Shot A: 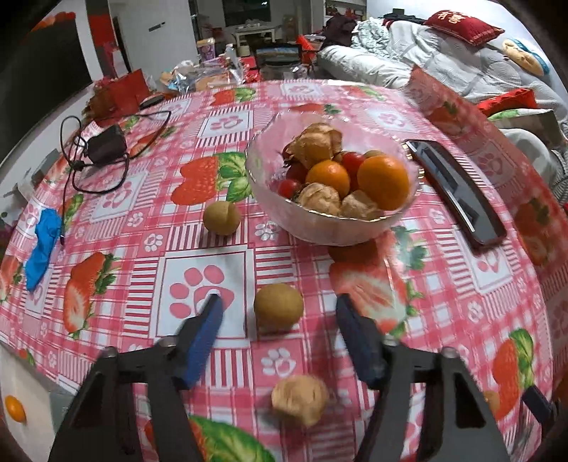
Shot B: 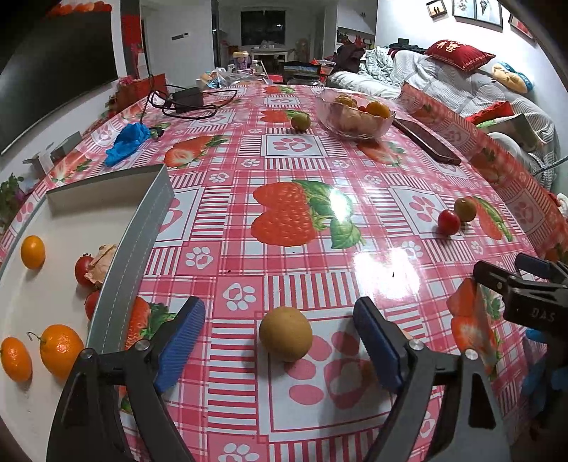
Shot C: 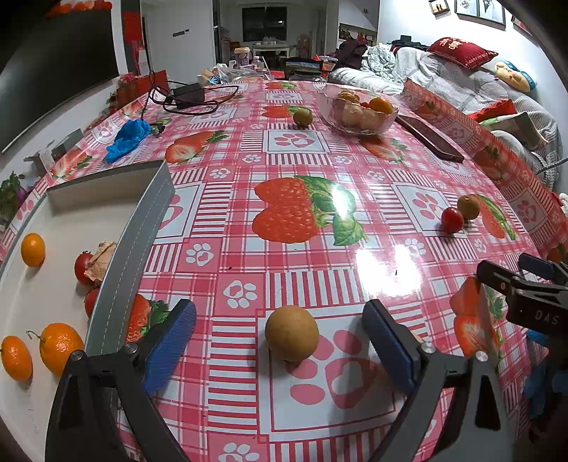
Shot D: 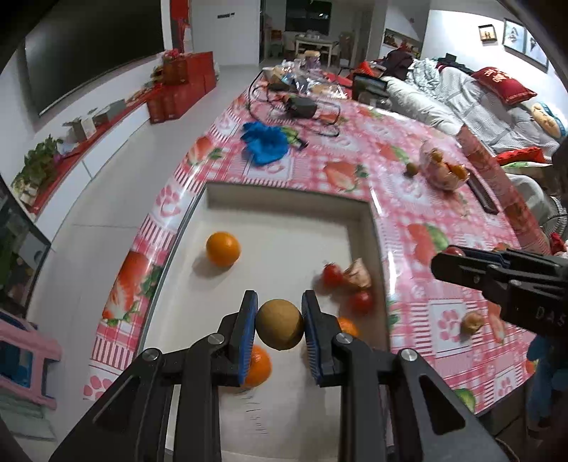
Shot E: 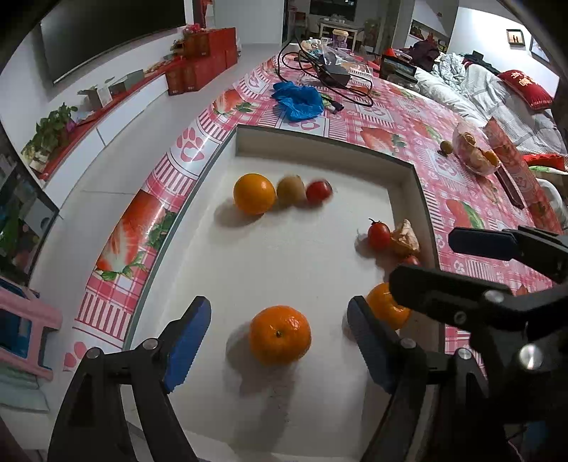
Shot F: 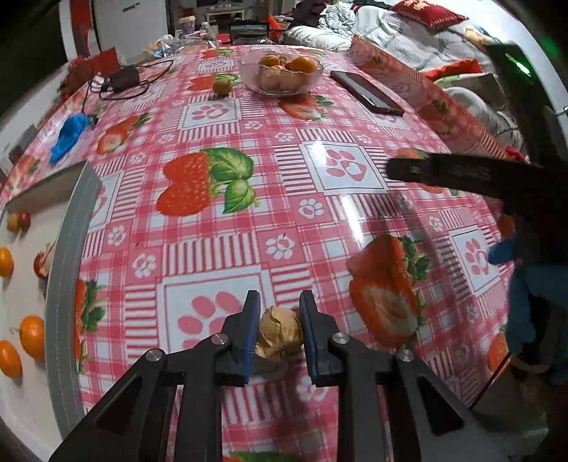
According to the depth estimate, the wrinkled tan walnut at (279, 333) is 9.5 cm from the camera.
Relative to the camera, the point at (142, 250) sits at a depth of 13.6 cm.
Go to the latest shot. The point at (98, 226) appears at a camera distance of 14.1 cm.
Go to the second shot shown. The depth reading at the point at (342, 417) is 7.9 cm.
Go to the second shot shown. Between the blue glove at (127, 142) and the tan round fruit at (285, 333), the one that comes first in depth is the tan round fruit.
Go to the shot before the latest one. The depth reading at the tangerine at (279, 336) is 11.2 cm.
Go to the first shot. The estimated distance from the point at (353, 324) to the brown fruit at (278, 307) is 3.9 cm.
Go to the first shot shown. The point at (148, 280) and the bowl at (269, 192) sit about 11.2 cm from each other.
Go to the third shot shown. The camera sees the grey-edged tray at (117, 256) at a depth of 9.7 cm.
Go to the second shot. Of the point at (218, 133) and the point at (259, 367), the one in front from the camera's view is the point at (259, 367).
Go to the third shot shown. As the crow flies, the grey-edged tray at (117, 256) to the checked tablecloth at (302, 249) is 11.4 cm.
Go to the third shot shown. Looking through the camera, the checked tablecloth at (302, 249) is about 14.2 cm away.
